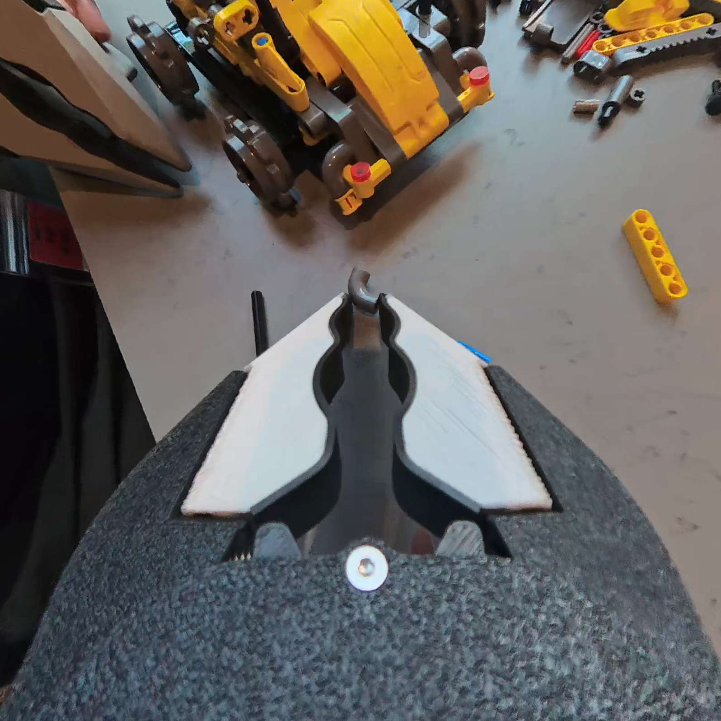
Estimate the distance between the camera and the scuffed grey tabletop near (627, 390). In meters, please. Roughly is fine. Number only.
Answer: 0.14
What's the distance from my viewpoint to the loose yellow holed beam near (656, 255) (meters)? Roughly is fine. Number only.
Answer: 0.14
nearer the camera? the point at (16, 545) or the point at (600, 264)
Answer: point at (600, 264)
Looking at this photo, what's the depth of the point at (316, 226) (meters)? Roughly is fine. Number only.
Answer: 0.17
